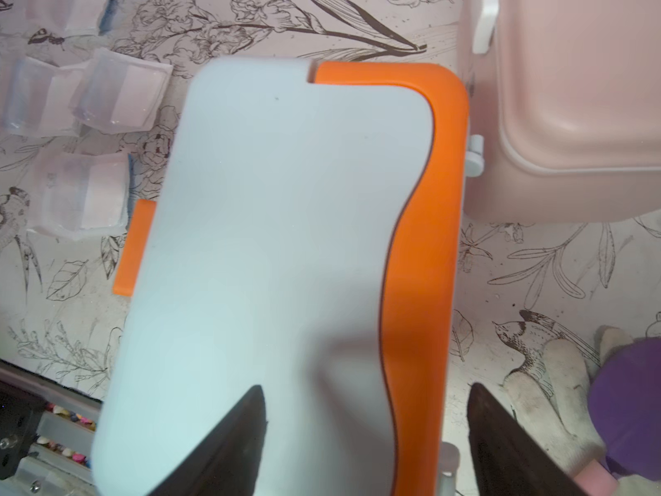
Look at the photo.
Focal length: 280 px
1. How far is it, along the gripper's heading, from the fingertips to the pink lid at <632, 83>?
78mm
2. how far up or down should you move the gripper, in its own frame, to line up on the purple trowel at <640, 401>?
down 111mm
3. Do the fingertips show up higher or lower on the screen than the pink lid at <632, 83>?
lower
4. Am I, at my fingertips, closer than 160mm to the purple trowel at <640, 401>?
no
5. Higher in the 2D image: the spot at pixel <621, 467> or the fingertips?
the fingertips
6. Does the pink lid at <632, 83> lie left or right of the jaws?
right
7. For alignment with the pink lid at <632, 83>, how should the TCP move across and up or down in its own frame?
right 117mm; up 92mm
